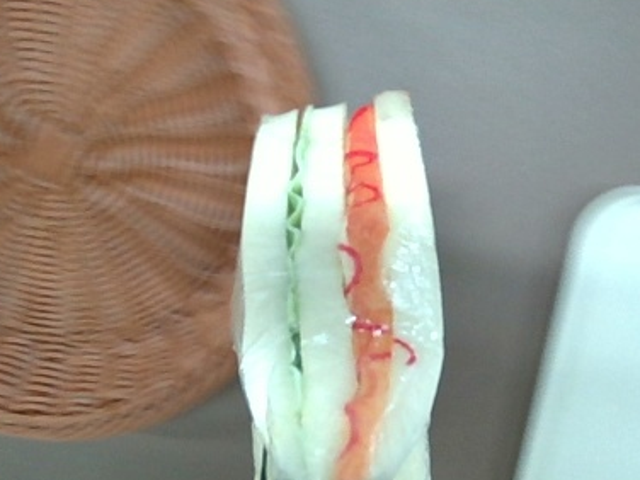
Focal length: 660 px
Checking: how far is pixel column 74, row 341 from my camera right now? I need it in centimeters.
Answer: That's 39.4 cm.
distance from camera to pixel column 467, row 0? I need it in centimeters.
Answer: I'd estimate 34.9 cm.
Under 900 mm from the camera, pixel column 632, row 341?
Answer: Yes.
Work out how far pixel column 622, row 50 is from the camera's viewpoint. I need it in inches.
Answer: Approximately 13.5 in.
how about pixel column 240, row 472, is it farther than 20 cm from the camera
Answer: Yes.
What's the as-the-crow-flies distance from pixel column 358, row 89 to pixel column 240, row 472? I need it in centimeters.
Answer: They're about 24.3 cm apart.
